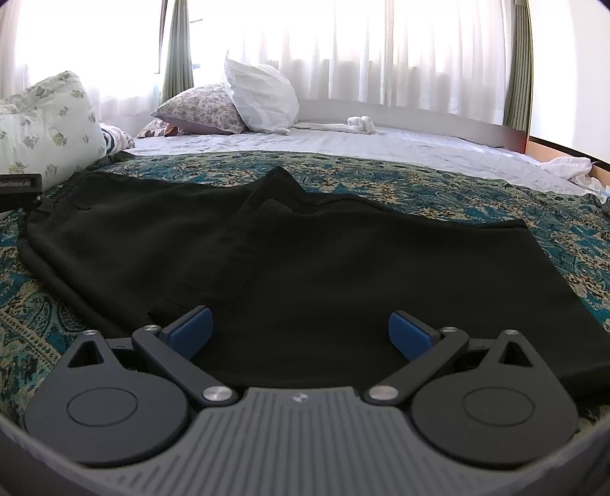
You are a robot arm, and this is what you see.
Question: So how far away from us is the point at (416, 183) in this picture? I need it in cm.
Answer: 46cm

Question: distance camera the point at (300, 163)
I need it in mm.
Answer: 532mm

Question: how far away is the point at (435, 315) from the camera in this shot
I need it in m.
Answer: 0.16m

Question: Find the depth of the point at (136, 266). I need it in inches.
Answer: 8in

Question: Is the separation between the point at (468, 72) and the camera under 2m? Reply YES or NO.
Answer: YES

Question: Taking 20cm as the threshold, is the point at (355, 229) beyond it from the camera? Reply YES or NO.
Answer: YES

